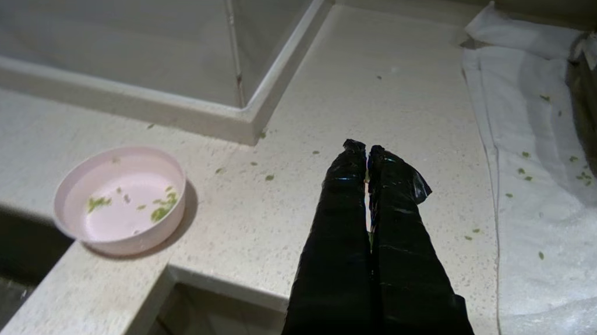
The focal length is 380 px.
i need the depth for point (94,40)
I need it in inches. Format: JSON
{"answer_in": 18.3}
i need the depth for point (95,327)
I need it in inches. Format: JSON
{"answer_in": 13.2}
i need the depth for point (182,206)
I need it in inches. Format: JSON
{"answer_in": 15.4}
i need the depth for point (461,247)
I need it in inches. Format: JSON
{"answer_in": 15.3}
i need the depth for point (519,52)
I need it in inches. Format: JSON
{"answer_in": 24.3}
